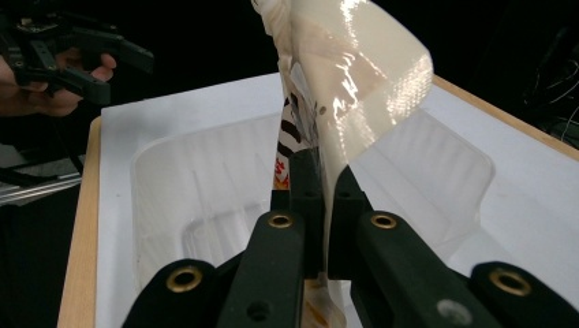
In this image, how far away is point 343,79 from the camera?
8.5 cm

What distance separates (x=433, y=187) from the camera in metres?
0.24

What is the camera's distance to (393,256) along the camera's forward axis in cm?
6.2

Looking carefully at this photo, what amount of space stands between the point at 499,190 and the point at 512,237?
6.0cm

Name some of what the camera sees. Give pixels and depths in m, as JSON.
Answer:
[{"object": "bin", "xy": [191, 198], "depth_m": 0.262}, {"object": "pouch", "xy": [342, 88], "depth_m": 0.085}]

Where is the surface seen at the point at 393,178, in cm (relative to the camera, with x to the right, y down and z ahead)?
(9.6, 1.2, 26.9)

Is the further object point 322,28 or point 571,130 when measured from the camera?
point 571,130

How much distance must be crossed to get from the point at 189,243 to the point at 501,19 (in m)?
1.39

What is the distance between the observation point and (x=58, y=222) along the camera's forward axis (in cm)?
33.3

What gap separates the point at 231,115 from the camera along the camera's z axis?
428mm

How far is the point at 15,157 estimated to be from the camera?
4.232ft

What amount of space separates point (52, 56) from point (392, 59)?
12.48 inches

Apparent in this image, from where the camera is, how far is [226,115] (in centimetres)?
42.8

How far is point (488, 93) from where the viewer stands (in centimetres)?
130.0

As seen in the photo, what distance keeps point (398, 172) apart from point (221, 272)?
233 millimetres

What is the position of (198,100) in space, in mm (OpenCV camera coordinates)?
(-139, -100, 461)

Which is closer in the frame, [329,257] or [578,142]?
[329,257]
